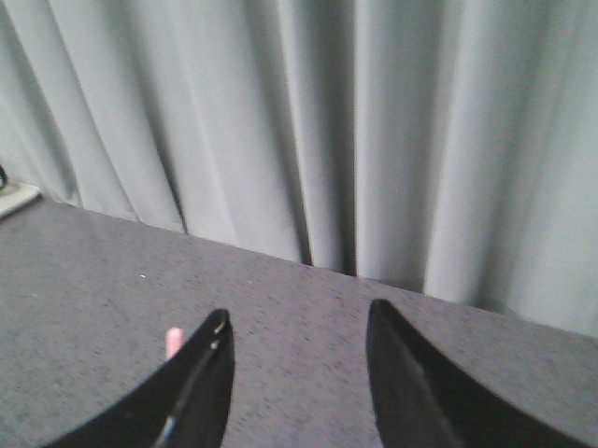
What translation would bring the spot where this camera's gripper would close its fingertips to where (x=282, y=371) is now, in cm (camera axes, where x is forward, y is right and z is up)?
(33.8, -1.6, -12.5)

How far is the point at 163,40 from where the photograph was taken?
0.537 metres

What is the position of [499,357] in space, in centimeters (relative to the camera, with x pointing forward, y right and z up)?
(44.3, 19.4, -13.8)

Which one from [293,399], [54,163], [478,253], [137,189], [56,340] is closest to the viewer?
[293,399]

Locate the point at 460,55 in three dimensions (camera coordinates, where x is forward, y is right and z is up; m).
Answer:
(0.382, 0.135, 0.130)

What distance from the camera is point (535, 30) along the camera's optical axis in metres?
0.365

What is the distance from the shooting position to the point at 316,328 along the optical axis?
0.500 metres

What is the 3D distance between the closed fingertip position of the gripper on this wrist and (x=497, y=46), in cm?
33.8

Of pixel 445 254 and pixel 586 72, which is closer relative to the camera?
pixel 586 72

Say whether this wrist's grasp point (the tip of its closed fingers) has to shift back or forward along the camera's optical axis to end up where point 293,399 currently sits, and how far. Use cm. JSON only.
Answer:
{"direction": "forward", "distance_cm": 31.1}

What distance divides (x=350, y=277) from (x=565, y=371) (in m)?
0.237

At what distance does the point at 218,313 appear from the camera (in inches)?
4.32

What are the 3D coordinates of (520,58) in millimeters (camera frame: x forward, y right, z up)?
(375, 182, 125)

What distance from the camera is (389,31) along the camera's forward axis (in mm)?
414

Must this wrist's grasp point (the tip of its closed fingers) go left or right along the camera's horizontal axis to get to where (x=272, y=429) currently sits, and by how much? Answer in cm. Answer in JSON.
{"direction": "left", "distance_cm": 2.4}

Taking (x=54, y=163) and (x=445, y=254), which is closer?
(x=445, y=254)

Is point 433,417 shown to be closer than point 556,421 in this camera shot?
Yes

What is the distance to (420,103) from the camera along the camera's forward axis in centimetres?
45.3

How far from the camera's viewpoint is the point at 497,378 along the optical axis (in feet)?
1.390

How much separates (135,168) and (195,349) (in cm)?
59.2

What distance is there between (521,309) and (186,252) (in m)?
0.427

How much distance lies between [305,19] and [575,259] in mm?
336

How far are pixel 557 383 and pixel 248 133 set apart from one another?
1.281ft

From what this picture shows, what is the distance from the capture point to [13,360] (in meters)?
0.508

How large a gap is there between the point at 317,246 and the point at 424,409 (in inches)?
19.98

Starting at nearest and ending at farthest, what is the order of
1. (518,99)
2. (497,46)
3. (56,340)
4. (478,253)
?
(497,46) < (518,99) < (478,253) < (56,340)

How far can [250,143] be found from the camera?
0.528 m
